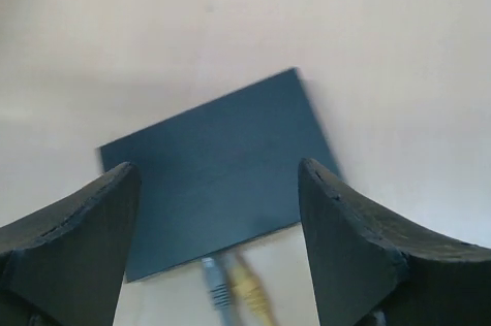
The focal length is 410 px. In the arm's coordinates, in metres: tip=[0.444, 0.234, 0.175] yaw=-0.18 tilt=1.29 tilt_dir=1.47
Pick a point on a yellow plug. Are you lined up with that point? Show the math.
Yellow plug: pixel (245, 284)
Where the gripper would land if lowered straight down: (275, 219)
Gap right in the picture: about -0.026 m
Gap up in the picture: about -0.036 m
Picture right, in the arm's axes = (cos(yaw), sin(yaw)) = (cos(-0.18), sin(-0.18)) = (0.984, -0.179)
Picture up, in the arm's axes = (-sin(yaw), cos(yaw)) = (0.179, 0.984)
Move = gap right * picture right + gap up * picture up = -0.026 * (0.984, -0.179) + (-0.036) * (0.179, 0.984) = (-0.032, -0.031) m
New position = tip + move = (0.444, 0.234) + (-0.032, -0.031) = (0.412, 0.203) m
Distance to move = sqrt((-0.032)^2 + (-0.031)^2) = 0.045 m
Lined up (within 0.02 m)? 0.045 >= 0.02, so no
